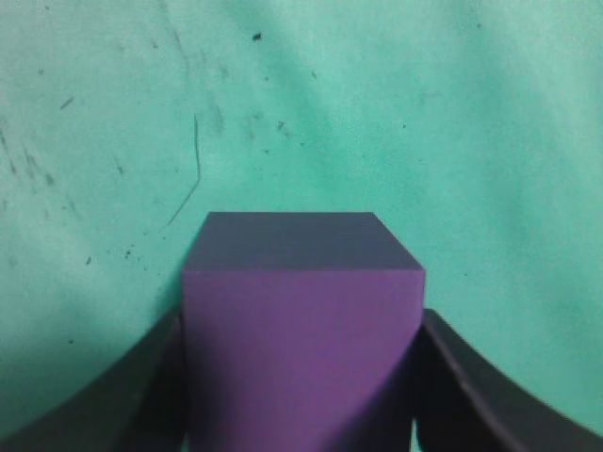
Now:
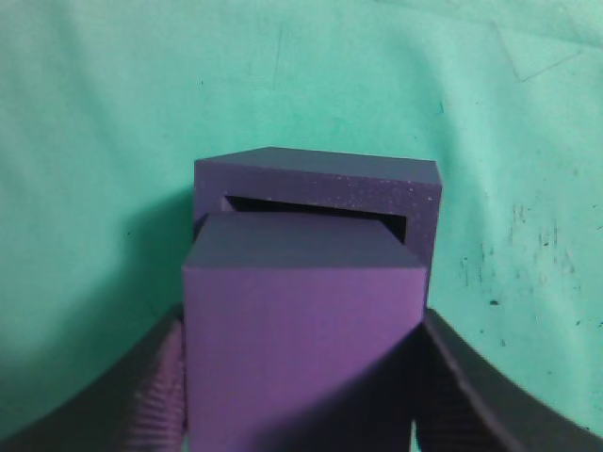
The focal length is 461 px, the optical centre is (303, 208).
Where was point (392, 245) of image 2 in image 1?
moved
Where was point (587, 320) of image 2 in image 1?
[105, 254]
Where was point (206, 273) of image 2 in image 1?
moved
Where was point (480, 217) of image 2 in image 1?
out of view
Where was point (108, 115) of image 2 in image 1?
out of view
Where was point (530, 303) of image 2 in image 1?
[9, 245]
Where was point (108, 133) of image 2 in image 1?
out of view
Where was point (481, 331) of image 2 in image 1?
out of view
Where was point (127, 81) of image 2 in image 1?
out of view
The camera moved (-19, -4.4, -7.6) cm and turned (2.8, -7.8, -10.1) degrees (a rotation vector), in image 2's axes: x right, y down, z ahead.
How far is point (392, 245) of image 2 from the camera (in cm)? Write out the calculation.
Same point in image 1: it moved, so can't triangulate
Estimated depth ≈ 12.0 cm
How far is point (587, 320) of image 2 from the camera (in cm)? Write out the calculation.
Same point in image 1: (105, 254)
Lens distortion: small
With the camera's turn undone = (105, 254) rotated by (-2.8, 7.8, 10.1) degrees = (168, 245)
Parallax in x = 168 − 587 = -419 px
Pixels from centre = 168 − 303 = -135 px
Depth = (focal length × move right − pixels from centre × move ahead) / parallax = (461 × (-19) − (-135) × (-7.6)) / (-419) = (-8759 − 1026) / (-419) = -9785 / (-419) = 23.4 cm
